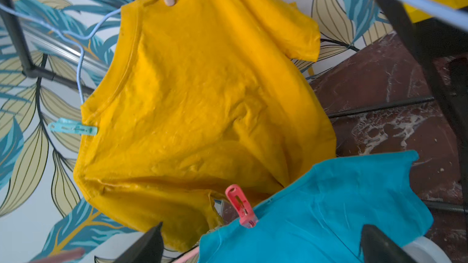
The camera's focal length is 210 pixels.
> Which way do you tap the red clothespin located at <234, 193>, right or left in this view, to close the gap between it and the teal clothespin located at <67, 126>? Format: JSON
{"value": "left"}
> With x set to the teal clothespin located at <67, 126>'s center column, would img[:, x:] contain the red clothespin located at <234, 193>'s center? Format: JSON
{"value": "yes"}
